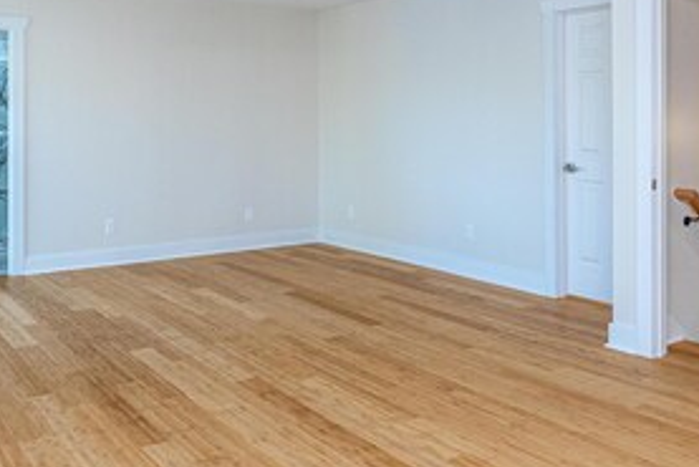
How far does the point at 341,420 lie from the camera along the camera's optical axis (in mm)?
3399

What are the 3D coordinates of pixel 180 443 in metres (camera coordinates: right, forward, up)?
(-0.69, 3.17, -0.83)

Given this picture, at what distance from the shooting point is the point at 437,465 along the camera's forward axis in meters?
2.97

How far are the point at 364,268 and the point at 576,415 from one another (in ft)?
11.0

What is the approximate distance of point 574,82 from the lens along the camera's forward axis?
5.47 metres

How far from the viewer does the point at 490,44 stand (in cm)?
595

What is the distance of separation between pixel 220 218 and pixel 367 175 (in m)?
1.50

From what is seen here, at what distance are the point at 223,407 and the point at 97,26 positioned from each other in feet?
13.9

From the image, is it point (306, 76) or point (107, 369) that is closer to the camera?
point (107, 369)

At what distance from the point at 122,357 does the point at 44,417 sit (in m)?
0.87

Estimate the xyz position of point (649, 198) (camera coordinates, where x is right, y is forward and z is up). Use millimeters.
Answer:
(1639, 4147, 211)

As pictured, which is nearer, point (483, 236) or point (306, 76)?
point (483, 236)

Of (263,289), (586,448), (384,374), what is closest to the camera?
(586,448)

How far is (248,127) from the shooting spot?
24.5 feet

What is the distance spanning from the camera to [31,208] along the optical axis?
20.7 ft

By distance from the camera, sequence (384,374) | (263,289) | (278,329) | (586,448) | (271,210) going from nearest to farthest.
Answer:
(586,448)
(384,374)
(278,329)
(263,289)
(271,210)

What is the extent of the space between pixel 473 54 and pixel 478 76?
0.20 m

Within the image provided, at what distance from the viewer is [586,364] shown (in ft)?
13.6

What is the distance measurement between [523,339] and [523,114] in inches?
77.2

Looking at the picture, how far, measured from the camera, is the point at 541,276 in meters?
5.75

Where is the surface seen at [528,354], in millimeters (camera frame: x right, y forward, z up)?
(992, 4323, -651)

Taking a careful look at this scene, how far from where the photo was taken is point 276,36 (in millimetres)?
7483

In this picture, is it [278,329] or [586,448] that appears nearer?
[586,448]
